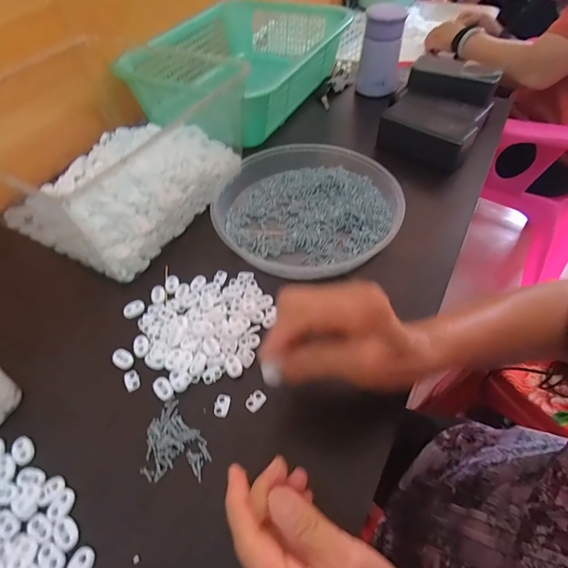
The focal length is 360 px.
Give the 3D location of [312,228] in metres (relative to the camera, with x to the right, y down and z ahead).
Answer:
(0.036, -0.070, 0.460)

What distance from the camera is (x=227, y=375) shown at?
34.1 cm

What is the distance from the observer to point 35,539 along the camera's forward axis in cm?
25.8

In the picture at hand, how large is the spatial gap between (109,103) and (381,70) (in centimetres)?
48.8

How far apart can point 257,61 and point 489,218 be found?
1212 millimetres

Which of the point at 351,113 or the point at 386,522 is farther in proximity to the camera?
the point at 351,113

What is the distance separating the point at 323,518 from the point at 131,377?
22.1cm

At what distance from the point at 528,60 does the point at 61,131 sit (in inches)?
37.27

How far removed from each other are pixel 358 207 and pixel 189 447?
34.0cm

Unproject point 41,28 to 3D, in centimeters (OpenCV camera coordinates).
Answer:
(-35.1, -36.7, 51.6)

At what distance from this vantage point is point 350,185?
497 millimetres

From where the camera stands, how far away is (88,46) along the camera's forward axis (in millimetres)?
568

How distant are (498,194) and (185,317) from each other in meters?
0.99

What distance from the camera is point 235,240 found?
0.45 meters

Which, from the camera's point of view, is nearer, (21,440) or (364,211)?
(21,440)

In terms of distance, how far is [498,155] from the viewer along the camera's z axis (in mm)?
904

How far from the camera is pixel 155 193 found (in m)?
0.42

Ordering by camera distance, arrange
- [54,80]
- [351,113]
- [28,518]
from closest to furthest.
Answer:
[28,518], [54,80], [351,113]

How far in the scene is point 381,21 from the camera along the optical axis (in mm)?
603

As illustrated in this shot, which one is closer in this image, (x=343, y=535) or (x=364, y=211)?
(x=343, y=535)

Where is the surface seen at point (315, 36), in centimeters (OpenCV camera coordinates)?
(6.2, -49.8, 73.8)

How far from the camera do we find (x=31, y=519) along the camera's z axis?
0.27 meters

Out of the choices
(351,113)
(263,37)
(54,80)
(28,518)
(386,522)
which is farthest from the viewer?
(263,37)
